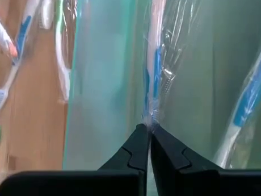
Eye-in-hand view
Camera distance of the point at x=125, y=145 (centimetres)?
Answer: It's roughly 7.6 centimetres from the lens.
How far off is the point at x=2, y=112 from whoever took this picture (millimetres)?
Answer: About 224 millimetres from the camera.
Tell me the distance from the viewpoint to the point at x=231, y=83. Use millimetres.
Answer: Looks like 128 millimetres.
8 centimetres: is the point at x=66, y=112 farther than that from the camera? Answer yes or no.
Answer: Yes
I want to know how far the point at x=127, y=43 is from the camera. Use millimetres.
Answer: 163 millimetres from the camera.
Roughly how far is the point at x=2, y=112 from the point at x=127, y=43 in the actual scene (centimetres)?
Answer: 17.8 centimetres
